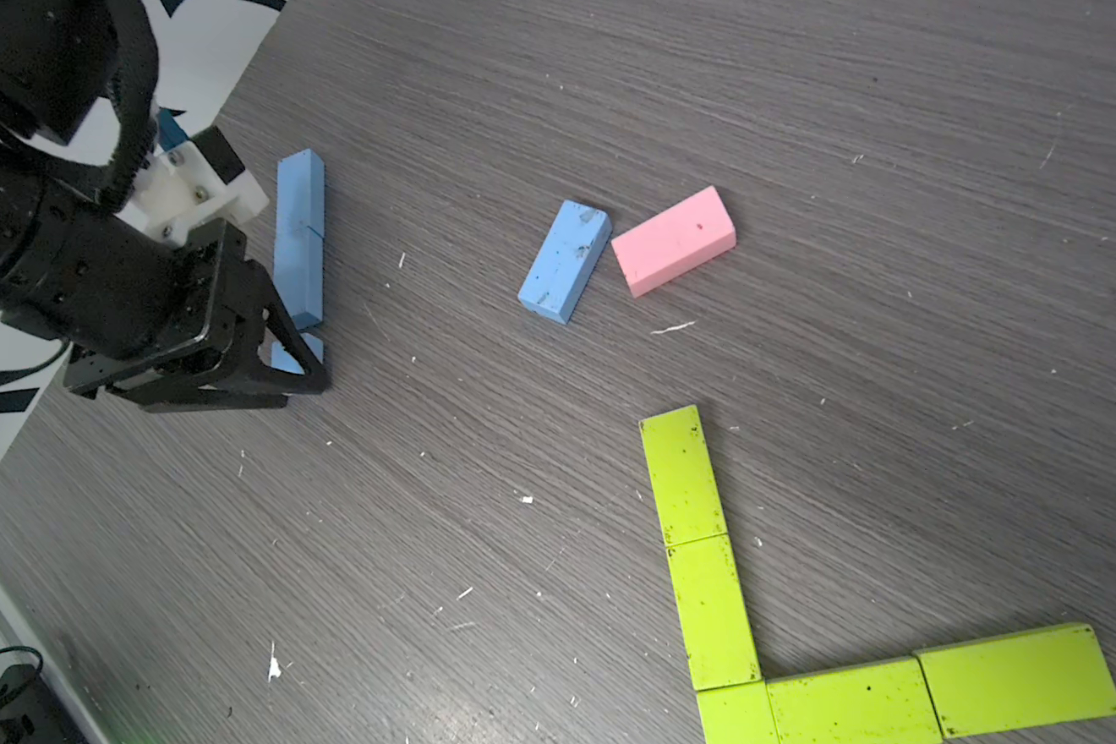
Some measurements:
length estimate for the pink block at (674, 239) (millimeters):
61
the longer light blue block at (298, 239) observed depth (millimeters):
385
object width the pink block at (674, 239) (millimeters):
32
